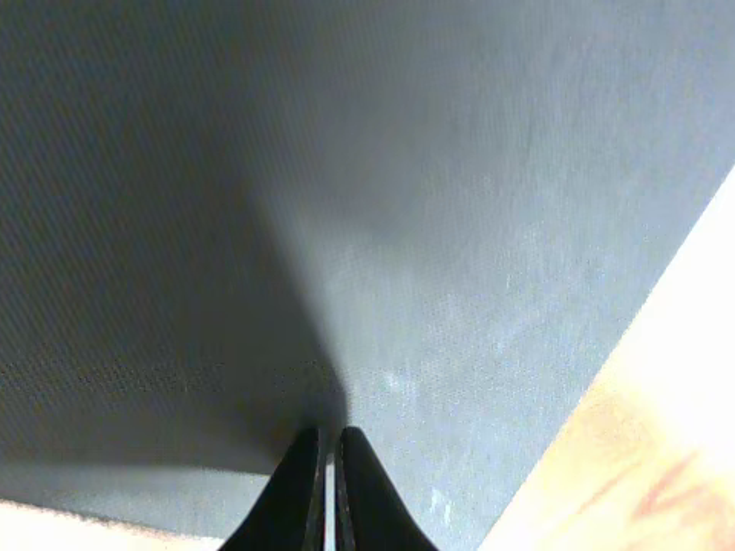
Input: How far into the scene is the surface at 443,126, counting from the camera in m? Roughly is fine.
Output: 0.11 m
Input: Given the surface at 161,224 and the surface at 570,150, return the one closer to the camera.
Output: the surface at 161,224
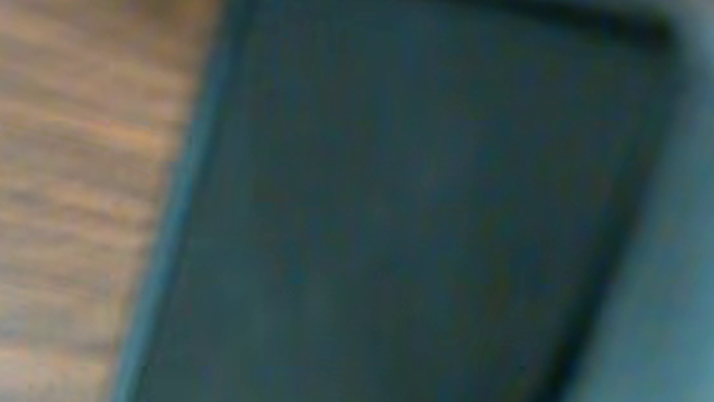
Input: How far into the scene is the surface at 267,49, counting from the camera in m? Roughly is fine.
Output: 0.13 m
Input: Given the surface at 85,85 and the surface at 577,277, return the one closer to the camera.
Output: the surface at 577,277
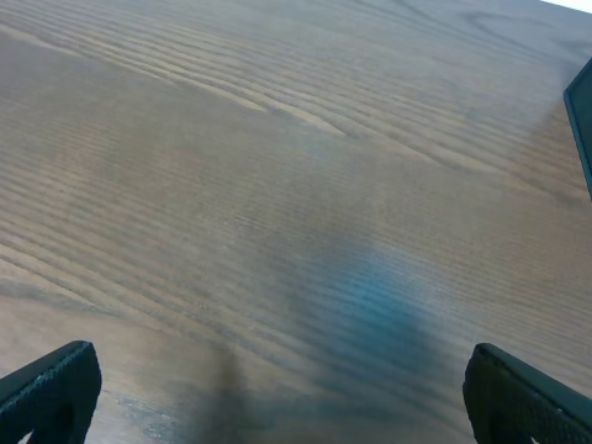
Input: How far into the scene is the surface at 157,411, counting from the camera in m? Roughly is fine.
Output: 0.18 m
Input: Given the surface at 122,86 and the surface at 162,234, return the one closer to the camera.
Output: the surface at 162,234
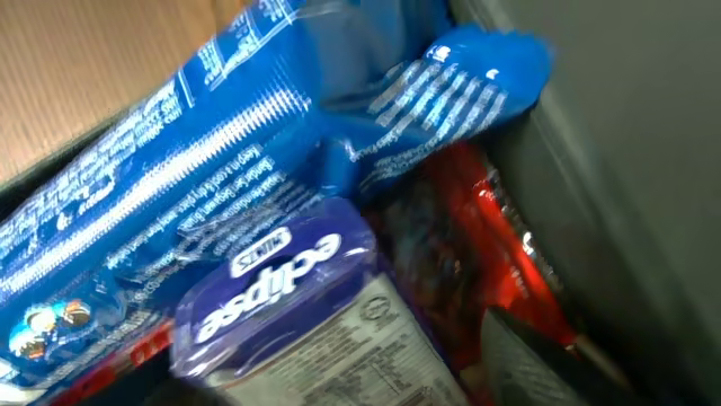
Input: How far into the scene is the surface at 417,345, counting from the camera in m? Roughly is fine.
Output: 0.07 m
